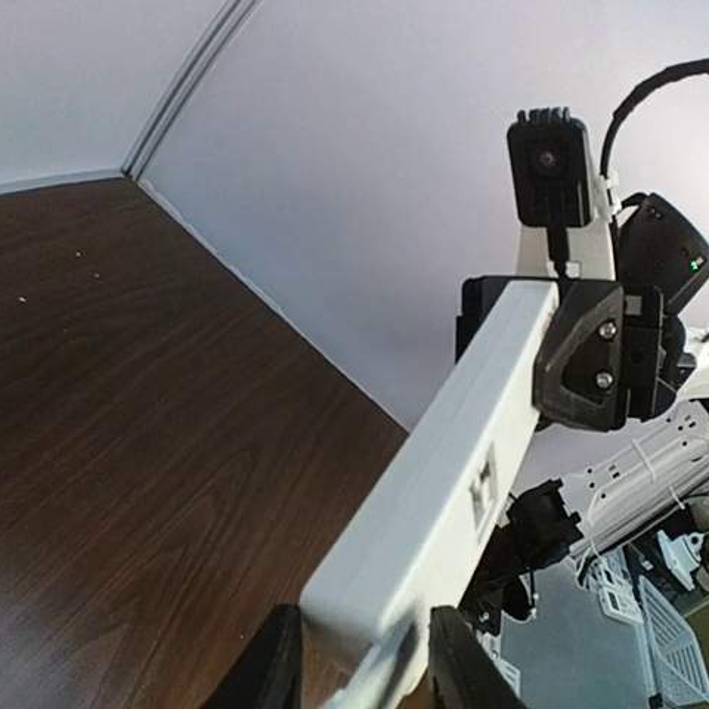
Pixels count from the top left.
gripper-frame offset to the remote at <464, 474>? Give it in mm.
Right by 21 mm; up by 23 mm; forward by 23 mm
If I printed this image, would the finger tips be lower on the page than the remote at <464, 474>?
Yes
